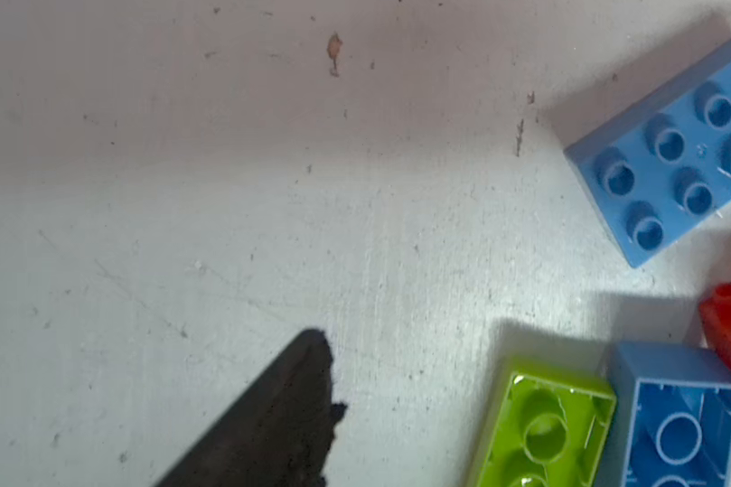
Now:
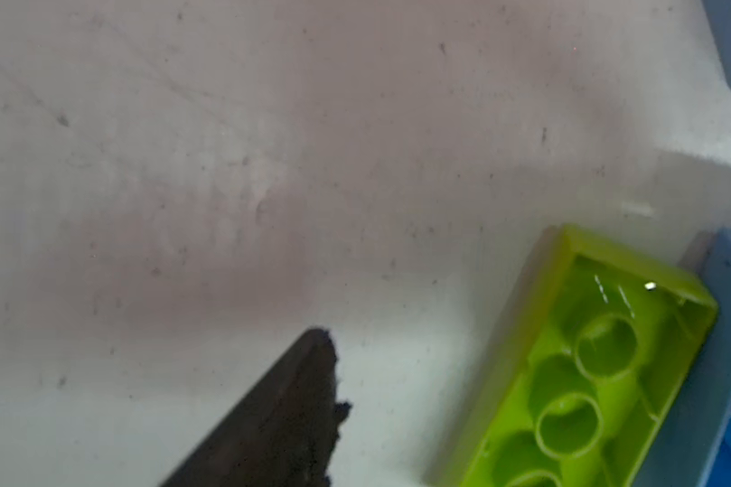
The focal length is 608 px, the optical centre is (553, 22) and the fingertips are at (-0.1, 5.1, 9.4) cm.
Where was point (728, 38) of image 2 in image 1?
[599, 213]
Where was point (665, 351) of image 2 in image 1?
[590, 435]
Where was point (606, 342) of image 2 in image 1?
[549, 436]
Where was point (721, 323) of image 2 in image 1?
[618, 410]
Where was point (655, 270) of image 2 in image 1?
[574, 378]
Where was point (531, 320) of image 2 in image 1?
[494, 426]
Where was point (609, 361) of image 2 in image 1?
[550, 449]
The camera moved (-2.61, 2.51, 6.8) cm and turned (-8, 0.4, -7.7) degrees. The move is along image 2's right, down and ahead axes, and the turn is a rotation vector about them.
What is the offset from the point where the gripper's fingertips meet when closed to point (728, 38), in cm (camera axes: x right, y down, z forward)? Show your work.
Same point in image 1: (599, 213)
Lens distortion: small
Without the rotation = (599, 213) rotated by (8, -0.4, 7.7) degrees = (574, 127)
Disparity in x = 574 - 728 = -154 px
Pixels from centre = 574 - 553 = 21 px
Depth = (focal length * move right - pixels from centre * move ahead) / disparity = (608 * (-2.61) - 21 * 6.8) / (-154) = (-1586.88 - 142.8) / (-154) = -1729.68 / (-154) = 11.2 cm
Right of the camera = (x - centre x) * depth / focal length = (728 - 553) * 11.2 / 608 = 3.2 cm
Down from the camera = (y - centre y) * depth / focal length = (38 - 22) * 11.2 / 608 = 0.3 cm
From the fingertips = (right, down, depth) - fingertips = (3.2, 0.3, 11.2) - (-0.1, 5.1, 9.4) = (3.3, -4.8, 1.8) cm
Between the fingers? no
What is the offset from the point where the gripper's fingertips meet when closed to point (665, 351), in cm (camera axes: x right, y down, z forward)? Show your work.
Same point in image 1: (590, 435)
Lens distortion: small
Without the rotation = (590, 435) rotated by (8, -0.4, 7.7) degrees = (537, 322)
Disparity in x = 537 - 665 = -128 px
Pixels from centre = 537 - 553 = -16 px
Depth = (focal length * move right - pixels from centre * move ahead) / disparity = (608 * (-2.61) - (-16) * 6.8) / (-128) = (-1586.88 - (-108.8)) / (-128) = -1478.08 / (-128) = 11.5 cm
Right of the camera ~ 2.1 cm
Down from the camera ~ 5.8 cm
From the fingertips = (right, down, depth) - fingertips = (2.1, 5.8, 11.5) - (-0.1, 5.1, 9.4) = (2.2, 0.7, 2.1) cm
Between the fingers? no
